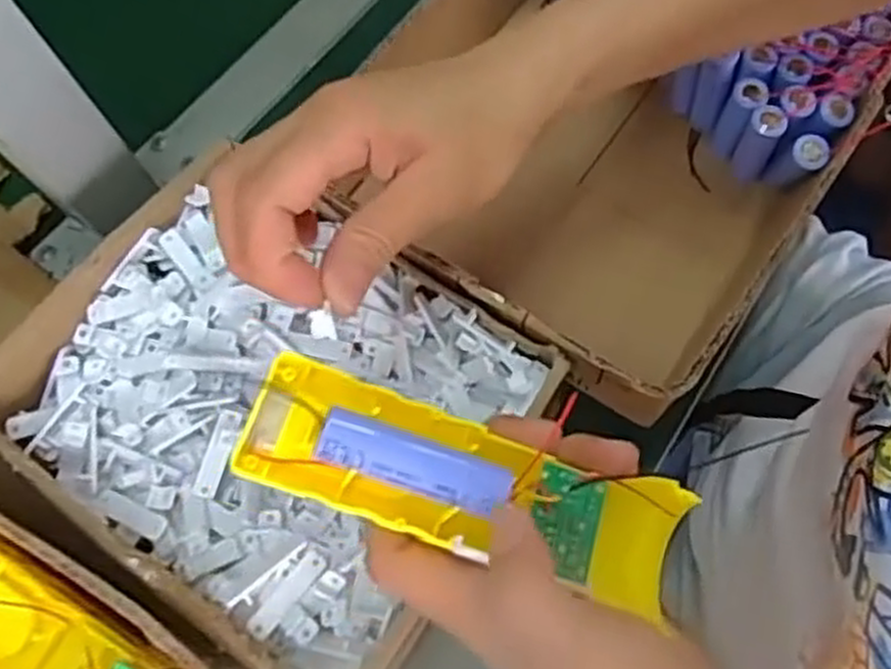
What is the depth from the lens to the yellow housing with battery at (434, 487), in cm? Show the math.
Edge pixels: (251, 412), (667, 554)
Actual span parallel to the image plane ≈ 15.1 cm
Span in the image = √((667 − 251)² + (554 − 412)²) = 440 px
Focal length ≈ 810 px
Distance = focal length × actual span / span in the image = 810 × 15.1 / 440 = 27.8 cm
